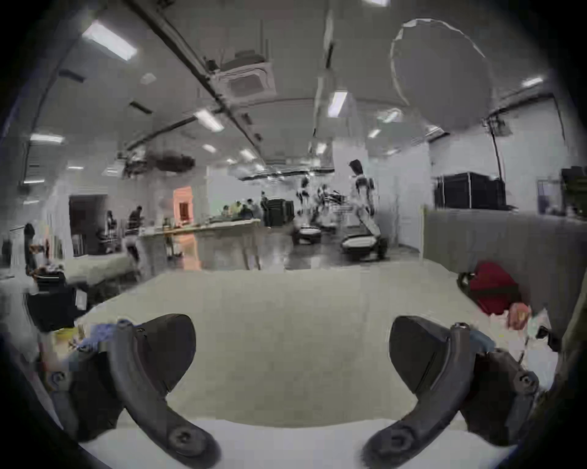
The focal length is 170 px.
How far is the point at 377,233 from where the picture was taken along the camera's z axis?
8.058 feet

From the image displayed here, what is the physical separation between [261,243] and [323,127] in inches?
230.81

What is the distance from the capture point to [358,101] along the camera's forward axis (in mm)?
5164

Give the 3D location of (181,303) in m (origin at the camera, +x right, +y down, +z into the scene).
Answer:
(-0.537, 0.331, 0.675)

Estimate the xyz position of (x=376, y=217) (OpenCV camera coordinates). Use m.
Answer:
(2.032, -0.429, 3.942)

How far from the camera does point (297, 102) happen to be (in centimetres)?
531.0

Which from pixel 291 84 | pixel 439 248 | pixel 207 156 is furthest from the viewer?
pixel 207 156

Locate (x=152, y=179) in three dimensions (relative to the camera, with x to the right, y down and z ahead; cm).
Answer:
(-628.0, -243.0, 577.4)

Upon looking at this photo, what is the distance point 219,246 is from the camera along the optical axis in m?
4.901

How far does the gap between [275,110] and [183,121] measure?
12.135 feet

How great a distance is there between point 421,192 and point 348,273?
231.0 cm

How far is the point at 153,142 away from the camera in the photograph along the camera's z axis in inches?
203.14

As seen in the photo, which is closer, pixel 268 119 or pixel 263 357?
pixel 263 357

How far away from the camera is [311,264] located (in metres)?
2.670

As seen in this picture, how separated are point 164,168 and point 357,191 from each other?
283.67 inches

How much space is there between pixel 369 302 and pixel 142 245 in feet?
9.536

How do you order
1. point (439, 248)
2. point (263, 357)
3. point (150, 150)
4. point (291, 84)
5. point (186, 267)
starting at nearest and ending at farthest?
point (263, 357) < point (439, 248) < point (186, 267) < point (291, 84) < point (150, 150)

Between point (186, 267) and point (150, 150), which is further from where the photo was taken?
point (150, 150)

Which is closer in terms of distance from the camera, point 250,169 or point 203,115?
point 203,115

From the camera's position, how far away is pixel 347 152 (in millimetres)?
5463

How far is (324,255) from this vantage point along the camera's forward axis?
3.085 meters

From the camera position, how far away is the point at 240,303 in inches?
27.89

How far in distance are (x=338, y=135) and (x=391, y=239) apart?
13.860ft
